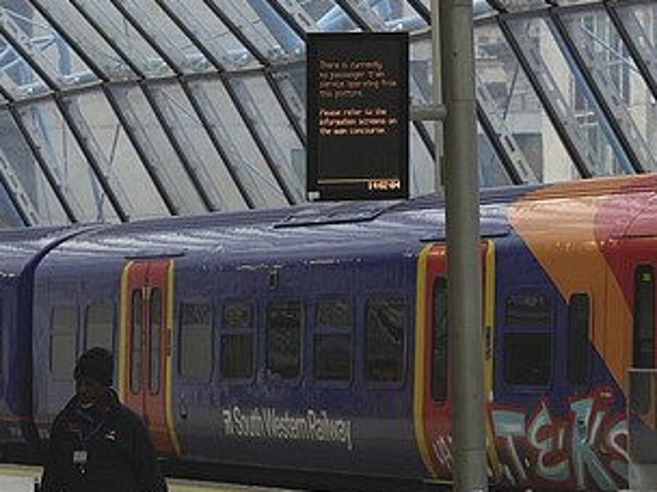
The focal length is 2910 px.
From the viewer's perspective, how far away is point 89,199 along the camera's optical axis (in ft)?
138

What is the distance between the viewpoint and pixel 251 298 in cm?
2783

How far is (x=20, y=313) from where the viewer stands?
108 feet

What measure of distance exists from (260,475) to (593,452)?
786 cm

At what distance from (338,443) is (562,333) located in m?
3.69

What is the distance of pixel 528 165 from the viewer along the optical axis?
32.2 meters

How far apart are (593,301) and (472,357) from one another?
5.71 metres

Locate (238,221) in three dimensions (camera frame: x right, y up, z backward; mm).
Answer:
(-903, 251, -29338)

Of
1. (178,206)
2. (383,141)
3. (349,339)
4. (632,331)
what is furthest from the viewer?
(178,206)

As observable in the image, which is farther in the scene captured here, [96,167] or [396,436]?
[96,167]

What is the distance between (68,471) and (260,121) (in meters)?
23.9

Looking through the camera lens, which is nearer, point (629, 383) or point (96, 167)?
point (629, 383)

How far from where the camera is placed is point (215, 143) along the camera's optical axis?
126 ft

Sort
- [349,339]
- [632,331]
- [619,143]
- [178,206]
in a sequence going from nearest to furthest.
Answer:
[632,331]
[349,339]
[619,143]
[178,206]

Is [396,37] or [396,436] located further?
[396,436]

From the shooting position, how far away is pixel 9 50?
1621 inches

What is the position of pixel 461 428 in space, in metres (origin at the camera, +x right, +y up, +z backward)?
(0.76, -1.05, -16.76)

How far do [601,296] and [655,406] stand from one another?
2.80 metres

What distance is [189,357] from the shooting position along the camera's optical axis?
94.8ft

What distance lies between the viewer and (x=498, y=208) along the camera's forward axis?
2441 cm

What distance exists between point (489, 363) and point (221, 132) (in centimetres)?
1514

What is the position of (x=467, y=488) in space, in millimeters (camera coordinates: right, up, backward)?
(792, -1379, -16556)

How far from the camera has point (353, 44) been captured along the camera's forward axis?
17827 mm
